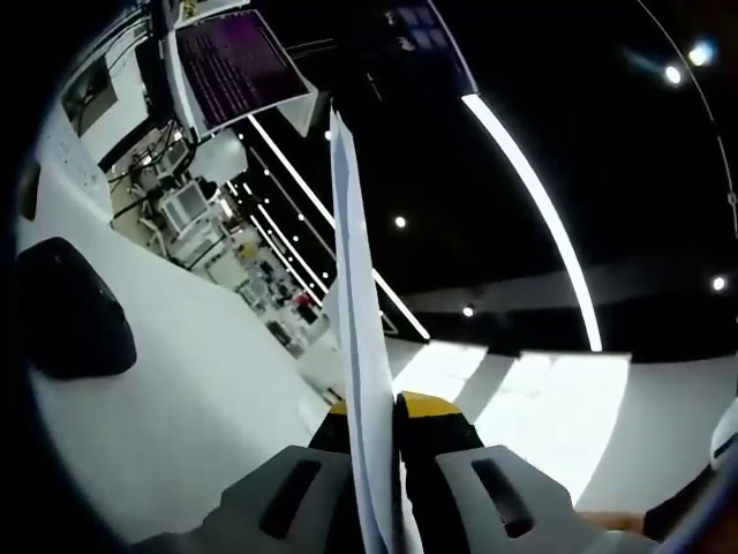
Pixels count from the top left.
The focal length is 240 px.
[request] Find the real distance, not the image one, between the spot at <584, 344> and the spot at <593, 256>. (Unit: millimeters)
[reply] about 1442 millimeters
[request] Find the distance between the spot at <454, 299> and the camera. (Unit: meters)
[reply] about 3.708 meters
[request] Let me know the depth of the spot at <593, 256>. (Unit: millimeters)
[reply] about 1665 millimeters
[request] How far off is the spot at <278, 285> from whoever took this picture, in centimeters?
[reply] about 567.9 centimeters
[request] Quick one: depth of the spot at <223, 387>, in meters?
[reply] about 0.188 meters
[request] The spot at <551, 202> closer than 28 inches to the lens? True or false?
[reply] false
